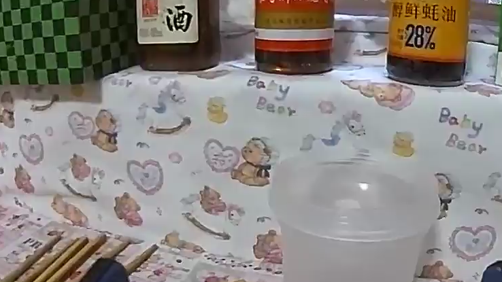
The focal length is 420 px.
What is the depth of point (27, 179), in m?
0.346
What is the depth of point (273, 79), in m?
0.283
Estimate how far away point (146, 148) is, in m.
0.312
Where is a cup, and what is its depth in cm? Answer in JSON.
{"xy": [351, 254], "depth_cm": 19.6}
